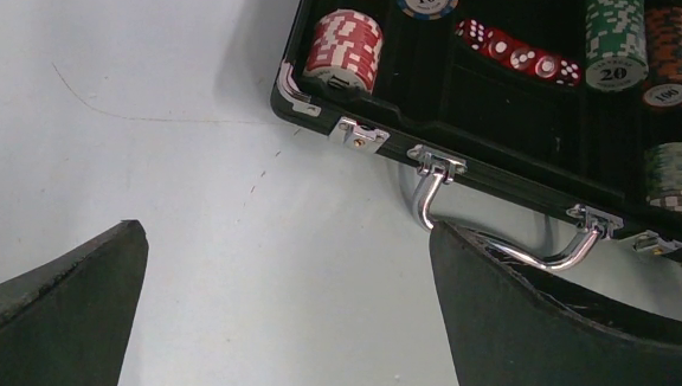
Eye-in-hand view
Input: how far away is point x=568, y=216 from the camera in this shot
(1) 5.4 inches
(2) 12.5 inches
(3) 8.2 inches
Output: 2
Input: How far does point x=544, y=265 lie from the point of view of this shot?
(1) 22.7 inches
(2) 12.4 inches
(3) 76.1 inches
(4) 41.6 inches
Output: 2
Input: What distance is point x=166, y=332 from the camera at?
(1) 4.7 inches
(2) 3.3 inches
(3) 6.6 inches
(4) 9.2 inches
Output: 4
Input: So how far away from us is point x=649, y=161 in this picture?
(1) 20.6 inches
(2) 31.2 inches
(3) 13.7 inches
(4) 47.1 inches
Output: 3
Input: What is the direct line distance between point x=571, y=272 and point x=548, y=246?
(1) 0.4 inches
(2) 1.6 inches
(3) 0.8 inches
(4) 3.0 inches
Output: 3
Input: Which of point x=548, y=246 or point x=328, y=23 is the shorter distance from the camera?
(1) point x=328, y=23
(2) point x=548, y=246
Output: 1
